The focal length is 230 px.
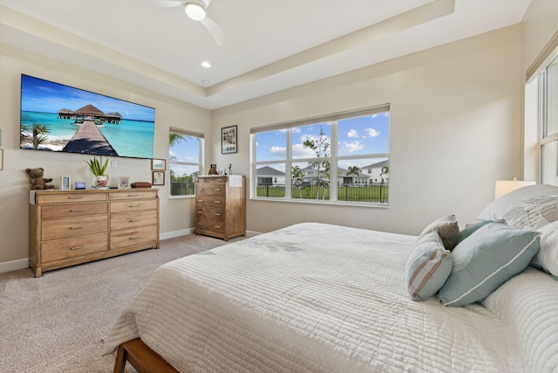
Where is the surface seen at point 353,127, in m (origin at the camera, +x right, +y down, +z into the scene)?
(1.14, -0.91, 3.52)

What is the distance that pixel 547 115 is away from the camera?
2.07 m

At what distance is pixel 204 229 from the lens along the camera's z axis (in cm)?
451

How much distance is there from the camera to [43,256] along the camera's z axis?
2.63 meters

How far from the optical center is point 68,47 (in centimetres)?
278

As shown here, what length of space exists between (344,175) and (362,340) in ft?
10.1

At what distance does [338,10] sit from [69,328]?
3.72 meters

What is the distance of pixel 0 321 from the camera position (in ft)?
5.75

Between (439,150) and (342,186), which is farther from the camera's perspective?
(342,186)

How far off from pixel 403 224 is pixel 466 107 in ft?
5.03

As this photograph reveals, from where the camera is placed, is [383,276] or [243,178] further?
[243,178]

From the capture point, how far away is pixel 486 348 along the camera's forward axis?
2.08ft

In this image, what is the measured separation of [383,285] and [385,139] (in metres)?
2.66

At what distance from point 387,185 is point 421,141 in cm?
70

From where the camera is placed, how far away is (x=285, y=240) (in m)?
1.80

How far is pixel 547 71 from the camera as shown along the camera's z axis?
206 centimetres

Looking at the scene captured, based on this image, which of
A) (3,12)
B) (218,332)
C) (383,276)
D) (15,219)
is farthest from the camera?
(15,219)

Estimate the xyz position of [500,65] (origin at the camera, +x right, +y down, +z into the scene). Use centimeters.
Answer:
(237, -130, 246)

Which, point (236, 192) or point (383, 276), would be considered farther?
point (236, 192)

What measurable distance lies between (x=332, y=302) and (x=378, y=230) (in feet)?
8.45

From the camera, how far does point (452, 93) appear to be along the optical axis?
2.69 m

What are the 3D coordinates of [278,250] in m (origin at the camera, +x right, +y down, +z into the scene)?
(0.00, 0.43, 1.56)

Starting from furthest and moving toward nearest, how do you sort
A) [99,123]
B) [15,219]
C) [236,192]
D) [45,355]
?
1. [236,192]
2. [99,123]
3. [15,219]
4. [45,355]
